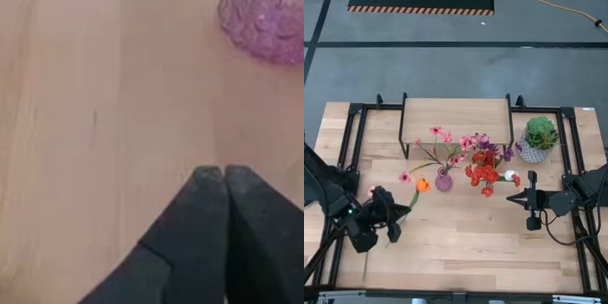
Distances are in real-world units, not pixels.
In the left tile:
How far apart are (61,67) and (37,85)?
0.018 meters

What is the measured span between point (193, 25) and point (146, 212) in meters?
0.129

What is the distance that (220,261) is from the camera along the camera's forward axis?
0.240 feet

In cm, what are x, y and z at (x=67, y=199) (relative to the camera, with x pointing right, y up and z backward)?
(-3.5, -1.9, -26.2)

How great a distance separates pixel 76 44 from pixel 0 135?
71 millimetres

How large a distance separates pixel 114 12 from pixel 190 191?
0.857 ft

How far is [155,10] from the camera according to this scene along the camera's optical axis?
0.348 m

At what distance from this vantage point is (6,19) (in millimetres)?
321

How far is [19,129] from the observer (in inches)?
11.00

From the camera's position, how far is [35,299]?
233 mm

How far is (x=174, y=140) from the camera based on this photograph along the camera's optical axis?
291 millimetres

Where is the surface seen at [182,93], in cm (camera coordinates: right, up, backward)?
(1.5, 3.0, -31.1)

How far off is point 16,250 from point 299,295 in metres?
0.192

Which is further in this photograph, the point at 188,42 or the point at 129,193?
the point at 188,42

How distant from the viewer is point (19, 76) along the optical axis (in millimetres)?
299

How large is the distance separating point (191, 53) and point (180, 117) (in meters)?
0.048

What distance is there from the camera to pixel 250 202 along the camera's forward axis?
3.52 inches

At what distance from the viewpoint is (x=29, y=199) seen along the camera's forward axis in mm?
258

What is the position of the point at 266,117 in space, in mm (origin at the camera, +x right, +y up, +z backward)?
(59, 18, -312)
